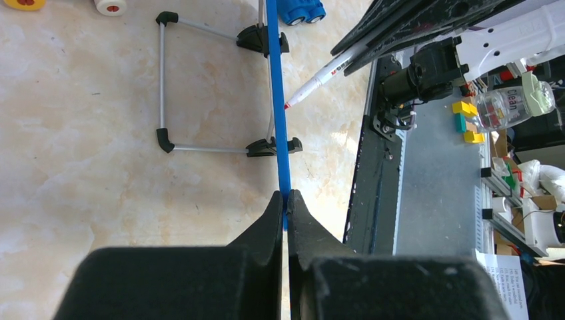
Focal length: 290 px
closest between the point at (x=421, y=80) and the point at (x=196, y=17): The point at (x=196, y=17)
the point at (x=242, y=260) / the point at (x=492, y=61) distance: 518 mm
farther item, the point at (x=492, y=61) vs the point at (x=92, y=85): The point at (x=492, y=61)
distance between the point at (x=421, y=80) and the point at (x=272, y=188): 317 mm
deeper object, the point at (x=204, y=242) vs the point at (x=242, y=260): The point at (x=204, y=242)
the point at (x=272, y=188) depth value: 372 mm
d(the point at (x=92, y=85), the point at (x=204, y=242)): 187 mm
